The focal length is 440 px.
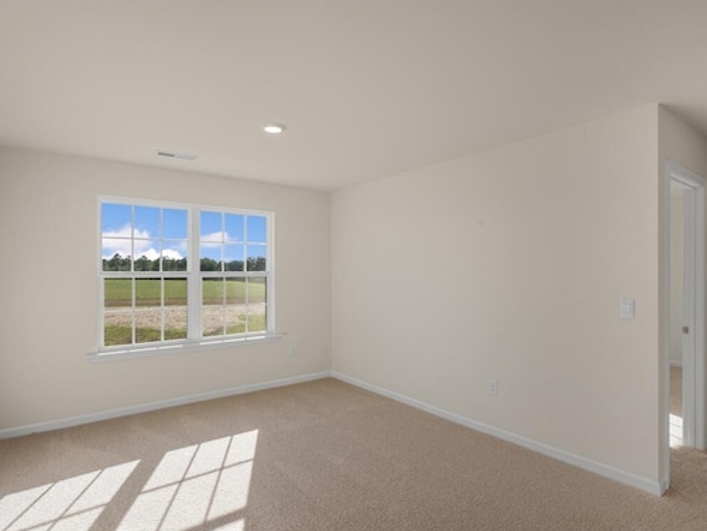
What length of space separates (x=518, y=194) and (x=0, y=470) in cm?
433

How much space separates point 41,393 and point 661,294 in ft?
16.1

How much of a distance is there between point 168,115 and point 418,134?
1.80 meters

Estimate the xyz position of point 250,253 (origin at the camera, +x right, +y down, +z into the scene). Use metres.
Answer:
(-1.22, -0.14, 5.22)

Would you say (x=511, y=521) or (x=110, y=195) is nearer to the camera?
(x=511, y=521)

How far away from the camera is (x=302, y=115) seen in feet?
9.85

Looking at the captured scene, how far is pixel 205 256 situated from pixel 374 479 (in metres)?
3.06

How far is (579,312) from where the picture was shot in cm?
312

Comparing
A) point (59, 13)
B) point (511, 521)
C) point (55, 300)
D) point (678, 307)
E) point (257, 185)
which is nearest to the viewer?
point (59, 13)

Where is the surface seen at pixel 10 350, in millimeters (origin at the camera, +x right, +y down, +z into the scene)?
(-2876, 720, 3725)

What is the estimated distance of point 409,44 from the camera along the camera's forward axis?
2.08m

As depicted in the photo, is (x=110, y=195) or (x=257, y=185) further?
(x=257, y=185)

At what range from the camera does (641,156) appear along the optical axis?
2.78 m

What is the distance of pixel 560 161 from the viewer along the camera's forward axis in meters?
3.25

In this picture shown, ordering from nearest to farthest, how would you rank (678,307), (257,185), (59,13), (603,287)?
(59,13) → (603,287) → (257,185) → (678,307)

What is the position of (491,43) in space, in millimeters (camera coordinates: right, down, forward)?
(647, -1035, 2046)

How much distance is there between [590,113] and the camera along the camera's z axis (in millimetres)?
2905

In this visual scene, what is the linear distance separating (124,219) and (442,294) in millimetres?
3220

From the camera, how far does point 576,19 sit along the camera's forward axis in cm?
184

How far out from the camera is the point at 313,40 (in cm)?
205

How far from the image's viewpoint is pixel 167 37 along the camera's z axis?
2.04m

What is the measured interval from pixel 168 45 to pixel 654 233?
2954 millimetres

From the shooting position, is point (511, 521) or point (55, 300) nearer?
point (511, 521)
